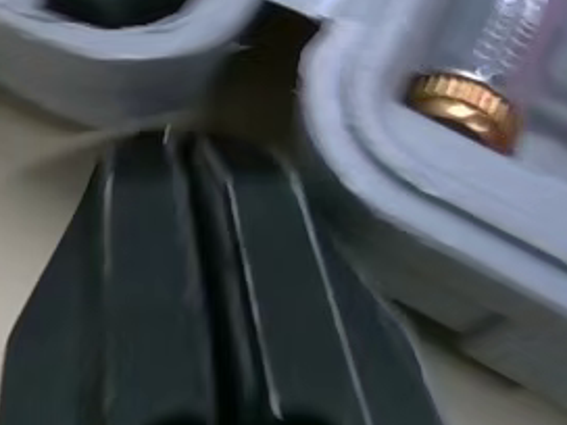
point (530, 7) or point (272, 286) farther away: Point (530, 7)
range to point (136, 7): 0.090 metres
point (401, 346) depth: 0.066 metres
distance from camera to point (476, 103): 0.092 metres
point (530, 7)–point (286, 217) distance: 0.047 metres
point (286, 217) depth value: 0.075 metres
